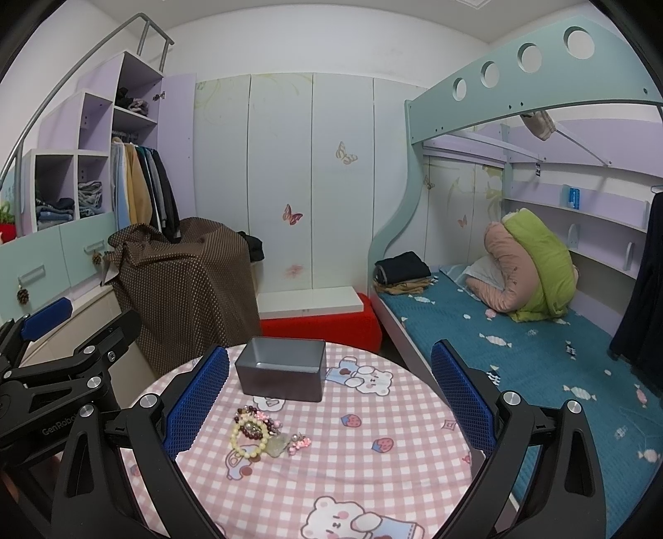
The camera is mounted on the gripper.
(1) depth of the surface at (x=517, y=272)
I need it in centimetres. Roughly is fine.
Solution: 109 centimetres
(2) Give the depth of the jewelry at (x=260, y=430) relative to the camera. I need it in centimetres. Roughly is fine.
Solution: 33 centimetres
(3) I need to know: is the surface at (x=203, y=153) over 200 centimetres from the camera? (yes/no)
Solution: No
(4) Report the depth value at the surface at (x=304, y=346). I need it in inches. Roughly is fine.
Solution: 18 inches
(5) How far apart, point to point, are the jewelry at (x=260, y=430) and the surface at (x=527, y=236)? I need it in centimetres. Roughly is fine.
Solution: 153 centimetres
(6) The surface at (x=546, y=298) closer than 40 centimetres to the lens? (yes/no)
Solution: No
